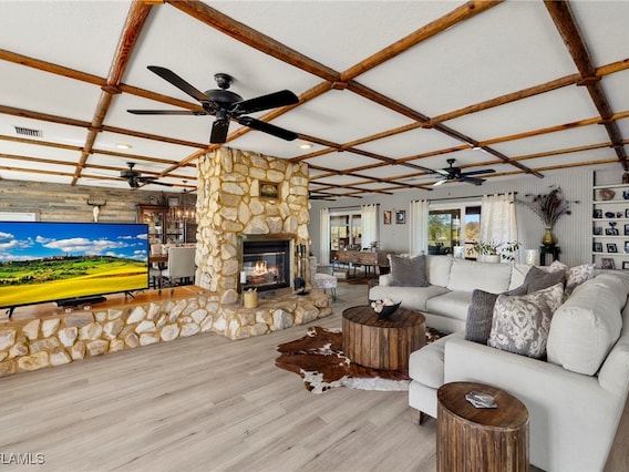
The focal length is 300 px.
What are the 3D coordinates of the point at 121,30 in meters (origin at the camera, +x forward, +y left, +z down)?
(1.80, 1.12, -1.19)

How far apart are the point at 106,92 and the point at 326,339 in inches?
126

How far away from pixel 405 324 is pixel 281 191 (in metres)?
2.85

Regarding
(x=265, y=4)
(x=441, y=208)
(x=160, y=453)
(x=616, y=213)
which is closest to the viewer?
(x=265, y=4)

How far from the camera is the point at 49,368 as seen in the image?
3056 mm

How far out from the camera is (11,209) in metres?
6.89

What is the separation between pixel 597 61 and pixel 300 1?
203cm

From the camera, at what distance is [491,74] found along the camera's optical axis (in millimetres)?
2225

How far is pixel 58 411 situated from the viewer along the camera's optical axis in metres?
2.31

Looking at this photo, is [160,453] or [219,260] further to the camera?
[219,260]

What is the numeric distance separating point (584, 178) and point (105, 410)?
7856 millimetres

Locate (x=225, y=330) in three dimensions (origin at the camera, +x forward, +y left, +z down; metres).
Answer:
(3.92, 1.13, 1.21)

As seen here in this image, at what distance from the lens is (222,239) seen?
415 centimetres

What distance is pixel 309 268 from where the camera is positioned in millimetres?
5023

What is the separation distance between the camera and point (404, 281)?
4.53 metres

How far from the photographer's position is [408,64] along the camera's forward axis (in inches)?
82.3

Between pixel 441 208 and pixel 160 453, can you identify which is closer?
pixel 160 453

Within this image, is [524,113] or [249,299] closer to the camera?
[524,113]

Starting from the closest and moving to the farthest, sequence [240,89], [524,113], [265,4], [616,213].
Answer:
[265,4]
[240,89]
[524,113]
[616,213]

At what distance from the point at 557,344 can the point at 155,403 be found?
8.98 feet

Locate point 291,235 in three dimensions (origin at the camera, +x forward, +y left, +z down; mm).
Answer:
(4816, 348, -7)

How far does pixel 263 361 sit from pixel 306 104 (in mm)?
2521

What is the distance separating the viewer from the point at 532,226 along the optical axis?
255 inches
